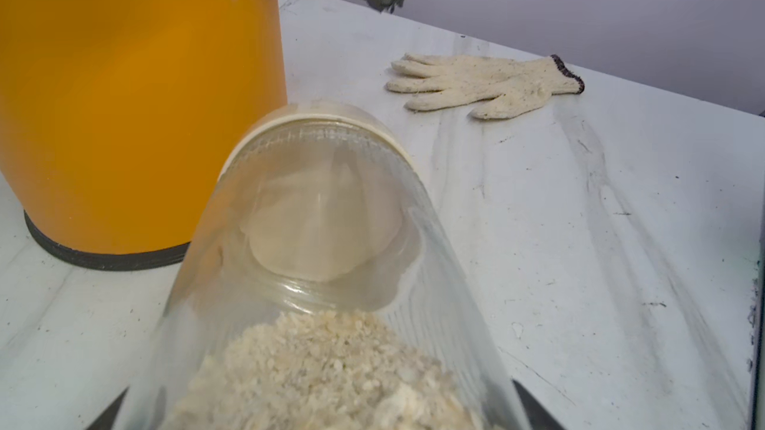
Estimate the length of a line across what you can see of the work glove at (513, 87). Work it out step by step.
Real size ≈ 22.8 cm
Edge pixels: (386, 87), (584, 88)
Size in pixels = √((584 − 386)² + (88 − 87)²) = 198 px
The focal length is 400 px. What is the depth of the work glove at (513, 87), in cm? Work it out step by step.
Distance from the camera = focal length × real size ÷ size in pixels = 400 × 22.8 ÷ 198 = 46.1 cm
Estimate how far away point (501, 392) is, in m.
0.106
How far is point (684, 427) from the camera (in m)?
0.205
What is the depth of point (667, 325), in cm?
24.7
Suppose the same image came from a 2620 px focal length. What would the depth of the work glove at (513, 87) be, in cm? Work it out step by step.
Distance from the camera = focal length × real size ÷ size in pixels = 2620 × 22.8 ÷ 198 = 301.7 cm
